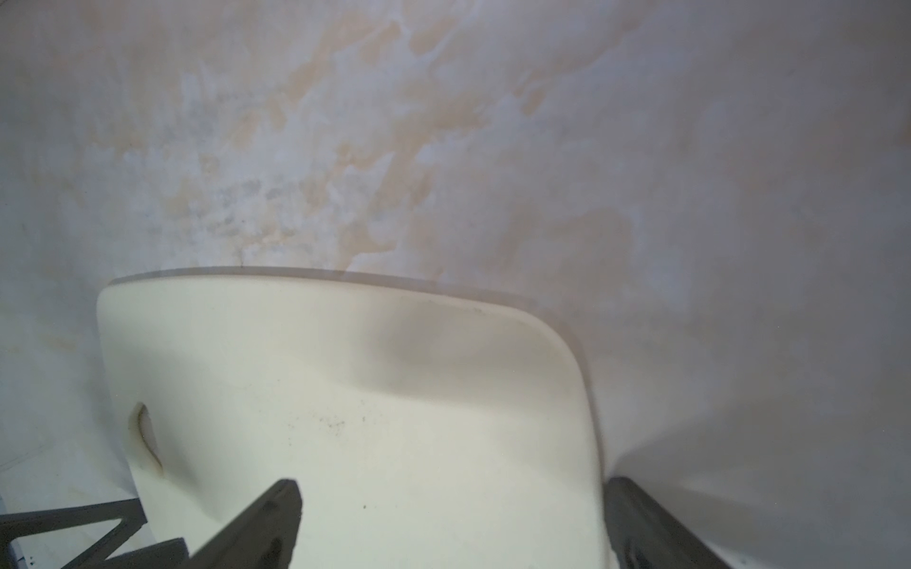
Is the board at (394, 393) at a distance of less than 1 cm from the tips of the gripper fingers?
no

